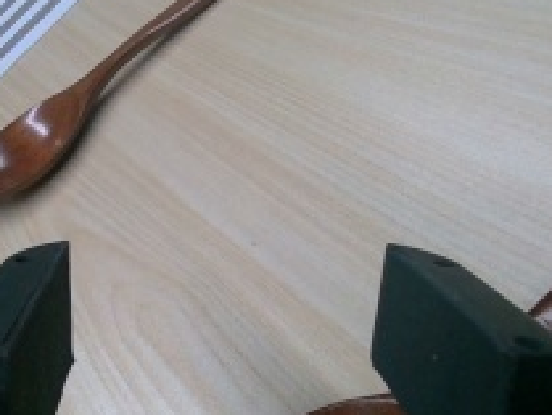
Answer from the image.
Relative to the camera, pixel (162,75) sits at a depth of 23.5 centimetres.
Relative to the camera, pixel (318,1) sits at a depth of 22.6 centimetres.
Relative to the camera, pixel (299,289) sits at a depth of 15.9 centimetres.
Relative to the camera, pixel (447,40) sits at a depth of 19.2 centimetres.
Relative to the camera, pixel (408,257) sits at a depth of 9.6 centimetres.
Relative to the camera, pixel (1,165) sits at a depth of 22.0 centimetres.
